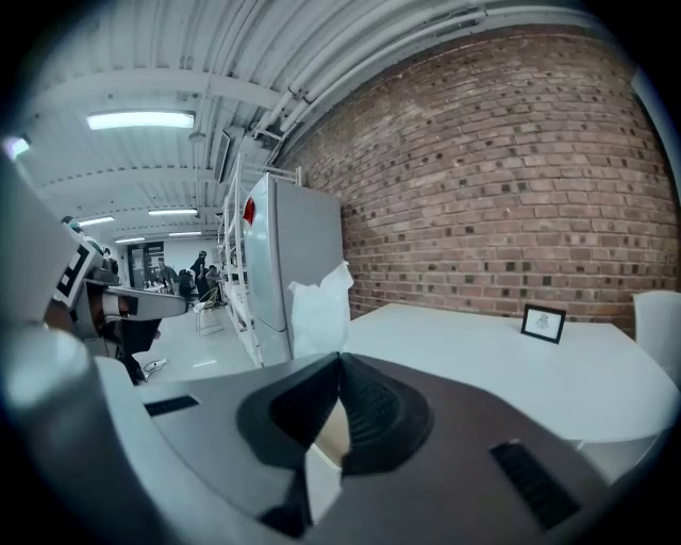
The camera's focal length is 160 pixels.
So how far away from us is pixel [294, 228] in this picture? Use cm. 85.9 cm
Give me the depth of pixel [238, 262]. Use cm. 111.0 cm
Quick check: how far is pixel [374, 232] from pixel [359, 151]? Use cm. 64.8 cm
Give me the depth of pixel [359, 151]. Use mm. 1015 mm
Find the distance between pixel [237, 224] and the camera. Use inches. 42.7 in
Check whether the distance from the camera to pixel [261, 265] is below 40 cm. nope
